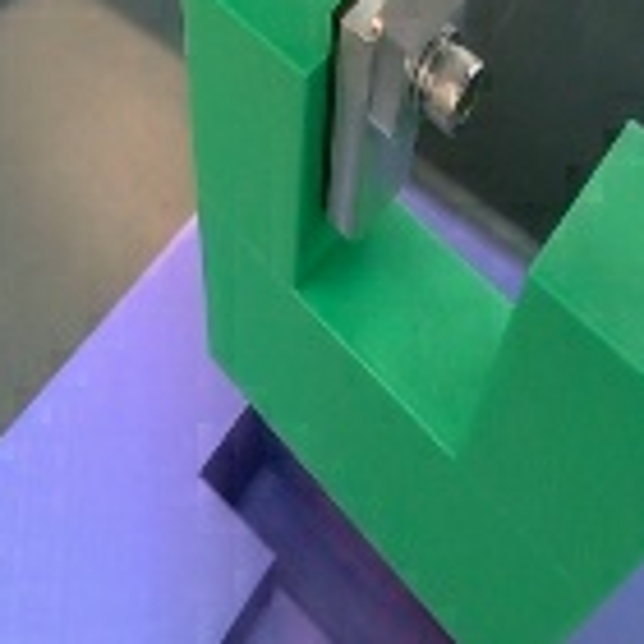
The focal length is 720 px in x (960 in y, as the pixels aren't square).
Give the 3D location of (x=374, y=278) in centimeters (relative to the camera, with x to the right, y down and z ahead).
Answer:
(1.1, -0.7, 15.6)

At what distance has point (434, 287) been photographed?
15.6cm

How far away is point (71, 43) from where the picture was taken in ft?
1.39

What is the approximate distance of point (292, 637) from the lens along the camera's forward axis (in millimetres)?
248

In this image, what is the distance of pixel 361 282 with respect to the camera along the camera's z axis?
155mm

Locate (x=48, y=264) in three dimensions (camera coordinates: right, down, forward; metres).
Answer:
(-0.138, -0.022, 0.351)

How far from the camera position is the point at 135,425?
25.6cm

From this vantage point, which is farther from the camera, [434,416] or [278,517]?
[278,517]

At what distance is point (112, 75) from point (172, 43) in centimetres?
4.0

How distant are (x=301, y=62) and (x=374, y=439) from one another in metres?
0.07

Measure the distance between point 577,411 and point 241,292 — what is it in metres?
0.08

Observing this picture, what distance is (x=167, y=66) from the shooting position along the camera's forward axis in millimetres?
417

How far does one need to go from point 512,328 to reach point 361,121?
0.04 meters

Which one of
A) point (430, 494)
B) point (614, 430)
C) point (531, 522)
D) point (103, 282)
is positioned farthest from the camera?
point (103, 282)

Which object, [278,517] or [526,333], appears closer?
[526,333]

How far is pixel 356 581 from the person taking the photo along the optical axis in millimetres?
279

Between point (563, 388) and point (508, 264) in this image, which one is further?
point (508, 264)

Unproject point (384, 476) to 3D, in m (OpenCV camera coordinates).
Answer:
(0.014, 0.026, 0.165)

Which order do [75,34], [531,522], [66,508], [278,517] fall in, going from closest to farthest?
1. [531,522]
2. [66,508]
3. [278,517]
4. [75,34]

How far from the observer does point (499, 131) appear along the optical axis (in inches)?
14.75

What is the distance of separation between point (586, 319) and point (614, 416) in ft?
0.04

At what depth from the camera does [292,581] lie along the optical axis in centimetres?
27.5

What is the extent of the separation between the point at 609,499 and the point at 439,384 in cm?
3.9
